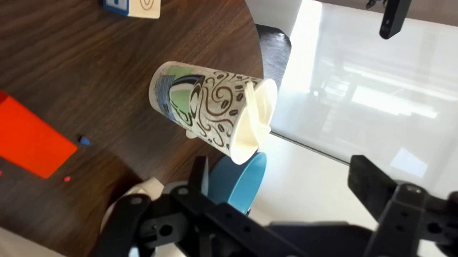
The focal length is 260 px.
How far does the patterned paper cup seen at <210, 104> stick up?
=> Its top is 5 inches up.
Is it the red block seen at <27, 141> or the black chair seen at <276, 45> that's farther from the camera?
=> The black chair is deeper.
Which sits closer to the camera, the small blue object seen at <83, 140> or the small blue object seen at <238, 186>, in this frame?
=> That's the small blue object seen at <83, 140>.
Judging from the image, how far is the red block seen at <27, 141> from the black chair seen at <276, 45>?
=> Straight line: 61 inches.
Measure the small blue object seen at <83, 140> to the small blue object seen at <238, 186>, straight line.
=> Around 16 inches.
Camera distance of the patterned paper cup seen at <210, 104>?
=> Close to 9 inches.
